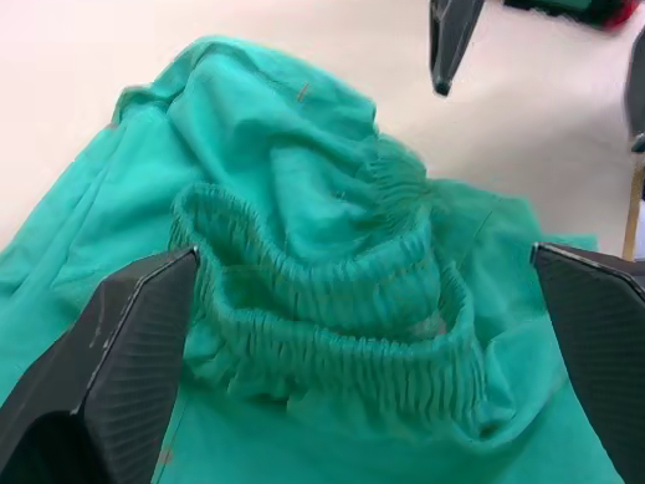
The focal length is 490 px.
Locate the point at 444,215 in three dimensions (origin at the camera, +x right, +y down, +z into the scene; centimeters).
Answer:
(5.0, -1.1, 20.3)

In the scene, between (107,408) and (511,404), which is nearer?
(107,408)

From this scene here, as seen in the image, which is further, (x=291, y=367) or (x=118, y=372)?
(x=291, y=367)

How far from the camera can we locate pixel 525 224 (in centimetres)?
21.0

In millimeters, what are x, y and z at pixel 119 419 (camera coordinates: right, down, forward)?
(-26, 23, 64)

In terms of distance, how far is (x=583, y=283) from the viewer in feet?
0.27

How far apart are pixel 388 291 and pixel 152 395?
93 mm

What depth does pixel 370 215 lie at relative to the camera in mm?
197

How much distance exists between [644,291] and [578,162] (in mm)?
233

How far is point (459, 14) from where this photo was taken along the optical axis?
14.0 cm

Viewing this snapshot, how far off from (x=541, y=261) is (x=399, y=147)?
13.2 centimetres

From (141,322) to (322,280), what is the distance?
0.09 meters

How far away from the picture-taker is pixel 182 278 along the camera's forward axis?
90 mm

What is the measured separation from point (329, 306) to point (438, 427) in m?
0.05

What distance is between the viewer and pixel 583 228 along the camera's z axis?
249 mm

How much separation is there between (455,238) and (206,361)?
0.11 meters

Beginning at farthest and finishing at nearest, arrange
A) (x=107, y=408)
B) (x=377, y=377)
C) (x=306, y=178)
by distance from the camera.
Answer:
1. (x=306, y=178)
2. (x=377, y=377)
3. (x=107, y=408)

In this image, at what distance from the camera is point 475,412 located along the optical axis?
150 mm

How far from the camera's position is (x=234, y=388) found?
0.16 metres

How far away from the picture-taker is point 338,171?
0.705ft

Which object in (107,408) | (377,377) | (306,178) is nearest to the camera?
(107,408)

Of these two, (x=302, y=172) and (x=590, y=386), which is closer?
(x=590, y=386)

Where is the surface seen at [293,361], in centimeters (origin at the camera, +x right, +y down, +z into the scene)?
(-0.9, 3.6, 15.1)
